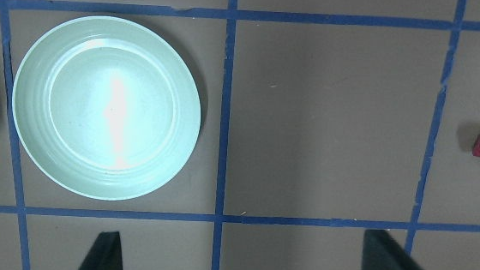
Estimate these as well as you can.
**Question:** Quick check: width of the plate? (Unit: cm)
**Answer:** 19.8

**Question:** what depth is the plate at
(Unit: cm)
**Answer:** 44.3

